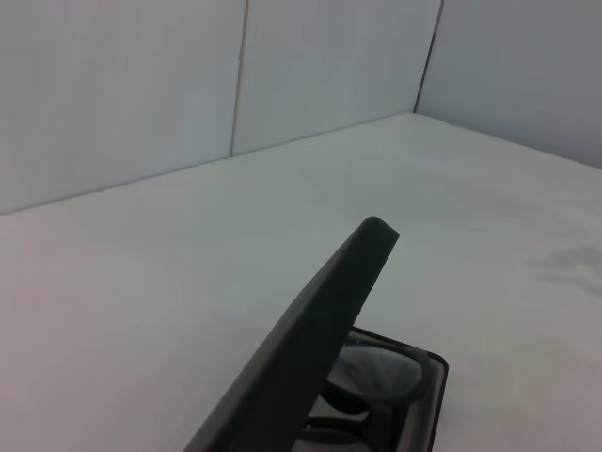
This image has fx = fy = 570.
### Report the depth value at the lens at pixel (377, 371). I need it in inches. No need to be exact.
Roughly 11 in.

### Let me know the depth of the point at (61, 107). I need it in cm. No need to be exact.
37 cm or so.

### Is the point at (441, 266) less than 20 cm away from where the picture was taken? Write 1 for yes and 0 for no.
0

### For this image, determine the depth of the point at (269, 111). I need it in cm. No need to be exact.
55 cm.

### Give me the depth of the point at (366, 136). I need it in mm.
Approximately 679 mm.

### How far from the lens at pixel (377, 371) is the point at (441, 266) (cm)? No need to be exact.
Roughly 15 cm.

